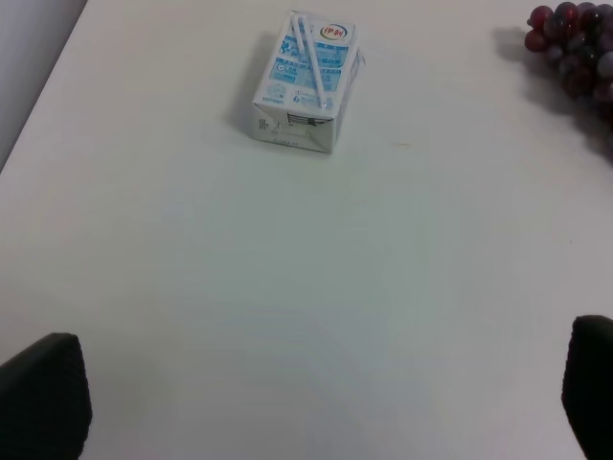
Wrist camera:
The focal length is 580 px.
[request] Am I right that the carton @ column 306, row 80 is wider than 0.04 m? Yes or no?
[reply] yes
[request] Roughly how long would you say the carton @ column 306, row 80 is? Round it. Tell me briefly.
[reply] Best guess, 0.11 m.
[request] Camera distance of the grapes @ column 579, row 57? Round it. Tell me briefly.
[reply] 0.45 m.
